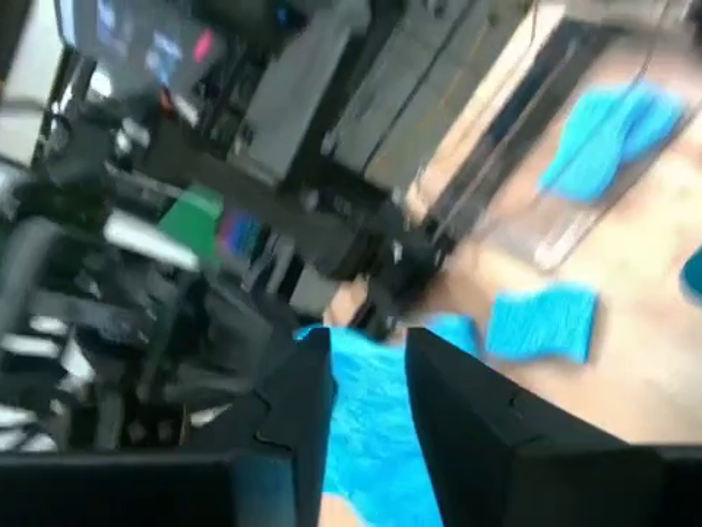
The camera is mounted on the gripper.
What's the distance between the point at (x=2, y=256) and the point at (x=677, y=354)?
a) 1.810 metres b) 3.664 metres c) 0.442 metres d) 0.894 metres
c) 0.442 metres

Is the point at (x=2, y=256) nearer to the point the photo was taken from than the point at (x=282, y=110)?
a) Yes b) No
a) Yes

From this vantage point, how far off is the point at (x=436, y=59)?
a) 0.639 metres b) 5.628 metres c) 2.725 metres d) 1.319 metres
c) 2.725 metres

